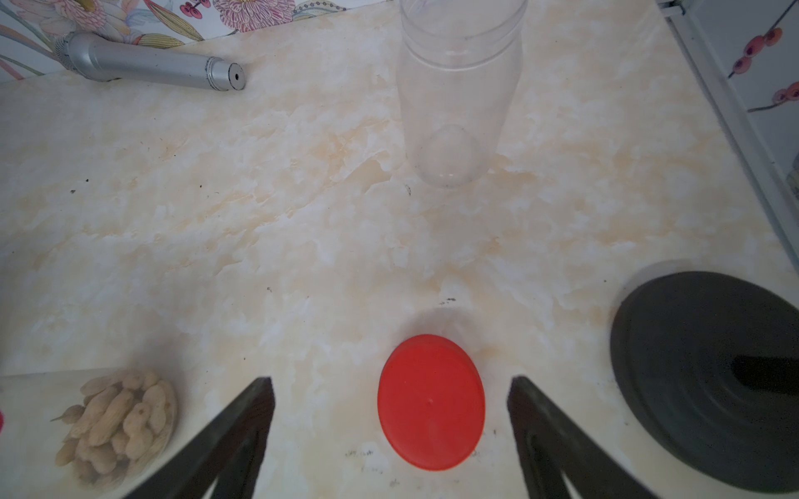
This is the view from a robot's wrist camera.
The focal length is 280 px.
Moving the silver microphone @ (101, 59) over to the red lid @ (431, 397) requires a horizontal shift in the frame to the right.
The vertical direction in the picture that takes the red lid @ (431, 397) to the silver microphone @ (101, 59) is up.
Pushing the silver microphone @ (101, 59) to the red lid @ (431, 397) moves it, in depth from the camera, closer
